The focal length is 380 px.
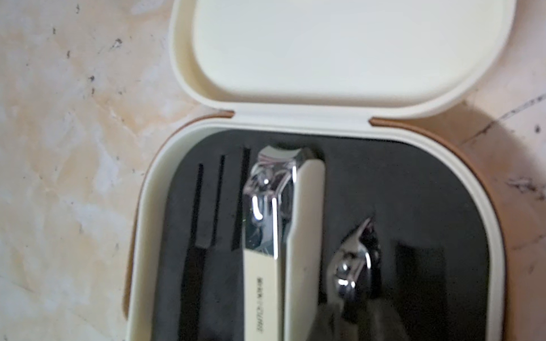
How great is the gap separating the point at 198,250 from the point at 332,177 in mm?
51

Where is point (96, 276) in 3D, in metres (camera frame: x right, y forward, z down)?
(-0.066, 0.171, 0.037)

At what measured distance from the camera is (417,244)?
90 mm

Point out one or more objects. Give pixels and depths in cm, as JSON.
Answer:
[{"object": "small silver clipper", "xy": [354, 250], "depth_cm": 9.9}, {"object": "large cream-handled clipper", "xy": [264, 286], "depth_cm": 10.7}]

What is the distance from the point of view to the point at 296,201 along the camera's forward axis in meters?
0.10

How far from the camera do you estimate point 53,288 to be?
18.4 centimetres

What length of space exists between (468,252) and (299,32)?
0.08 meters

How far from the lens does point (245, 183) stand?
0.392 ft

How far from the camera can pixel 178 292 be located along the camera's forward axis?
0.13m

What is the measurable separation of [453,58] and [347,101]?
33 mm

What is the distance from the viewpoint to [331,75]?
0.11 metres

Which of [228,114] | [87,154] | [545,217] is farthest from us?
[87,154]

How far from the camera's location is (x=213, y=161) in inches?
4.89

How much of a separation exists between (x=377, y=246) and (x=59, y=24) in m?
0.17

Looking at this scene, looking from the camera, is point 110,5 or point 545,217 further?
point 110,5

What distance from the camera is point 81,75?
180mm

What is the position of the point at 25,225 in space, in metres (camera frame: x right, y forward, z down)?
(-0.105, 0.196, 0.021)

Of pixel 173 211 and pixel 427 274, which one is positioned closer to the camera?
pixel 427 274
